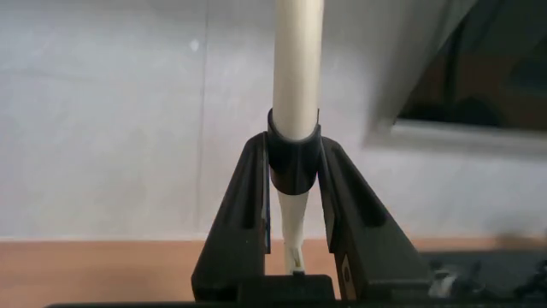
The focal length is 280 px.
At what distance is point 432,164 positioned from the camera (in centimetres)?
84.6

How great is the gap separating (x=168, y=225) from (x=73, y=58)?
448 millimetres

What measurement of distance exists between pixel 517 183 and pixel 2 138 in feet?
4.381

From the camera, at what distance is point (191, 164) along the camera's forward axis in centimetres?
69.3

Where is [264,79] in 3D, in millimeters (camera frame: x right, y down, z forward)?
(-17, -184, 644)

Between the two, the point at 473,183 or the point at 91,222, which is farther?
the point at 473,183

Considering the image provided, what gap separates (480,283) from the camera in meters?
0.747

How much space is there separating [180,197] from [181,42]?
1.237 ft

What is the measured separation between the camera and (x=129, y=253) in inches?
24.77

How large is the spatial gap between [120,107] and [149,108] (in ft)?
0.192

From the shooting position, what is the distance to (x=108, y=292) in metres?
0.528

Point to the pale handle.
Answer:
[297, 59]

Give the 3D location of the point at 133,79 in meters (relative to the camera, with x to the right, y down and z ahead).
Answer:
(-0.295, -0.170, 0.590)

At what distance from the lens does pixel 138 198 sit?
2.308 feet

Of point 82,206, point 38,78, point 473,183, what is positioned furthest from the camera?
point 473,183

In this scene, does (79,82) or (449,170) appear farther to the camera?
(449,170)

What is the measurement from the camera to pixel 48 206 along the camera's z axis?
0.666 metres

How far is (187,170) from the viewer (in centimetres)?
69.8
